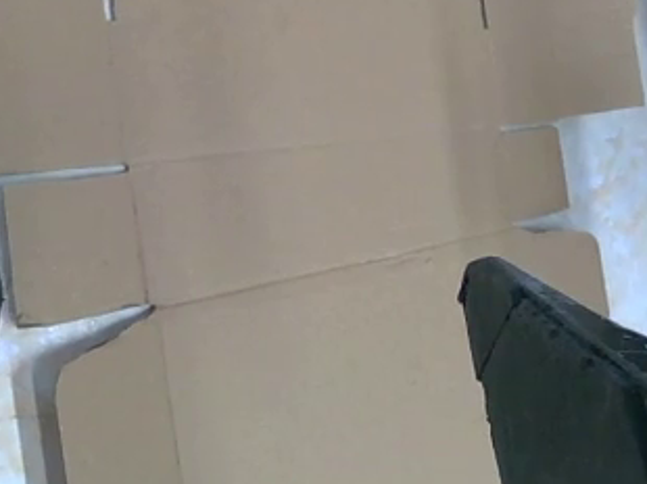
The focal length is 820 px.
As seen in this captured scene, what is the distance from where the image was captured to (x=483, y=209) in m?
0.49

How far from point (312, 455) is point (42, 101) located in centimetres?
20.4

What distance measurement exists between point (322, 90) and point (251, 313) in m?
0.12

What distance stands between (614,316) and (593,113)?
13.8 centimetres

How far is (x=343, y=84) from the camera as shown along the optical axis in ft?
1.36

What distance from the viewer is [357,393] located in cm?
41.2

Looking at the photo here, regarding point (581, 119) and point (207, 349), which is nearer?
point (207, 349)

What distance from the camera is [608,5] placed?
57.0 cm

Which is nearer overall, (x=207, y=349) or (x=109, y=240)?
(x=109, y=240)

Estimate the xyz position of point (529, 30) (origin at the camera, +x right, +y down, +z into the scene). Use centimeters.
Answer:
(13.1, -13.6, 52.9)

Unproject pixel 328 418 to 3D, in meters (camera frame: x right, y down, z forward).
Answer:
(0.002, 0.083, 0.399)

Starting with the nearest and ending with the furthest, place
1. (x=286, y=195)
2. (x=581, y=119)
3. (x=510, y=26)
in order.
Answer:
(x=286, y=195)
(x=510, y=26)
(x=581, y=119)

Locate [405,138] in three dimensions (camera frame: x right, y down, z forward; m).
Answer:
(0.044, -0.056, 0.445)

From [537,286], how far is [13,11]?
0.24 meters

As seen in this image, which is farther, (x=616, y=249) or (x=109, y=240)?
(x=616, y=249)

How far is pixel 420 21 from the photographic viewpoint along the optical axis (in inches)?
18.06

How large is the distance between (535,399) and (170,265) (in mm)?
239

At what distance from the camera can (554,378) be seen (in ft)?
0.38

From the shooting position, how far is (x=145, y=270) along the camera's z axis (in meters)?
0.33

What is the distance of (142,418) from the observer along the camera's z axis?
0.33 metres

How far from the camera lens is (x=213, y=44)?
361 mm

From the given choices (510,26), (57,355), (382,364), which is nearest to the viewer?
(57,355)

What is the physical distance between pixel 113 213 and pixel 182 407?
8.7 cm
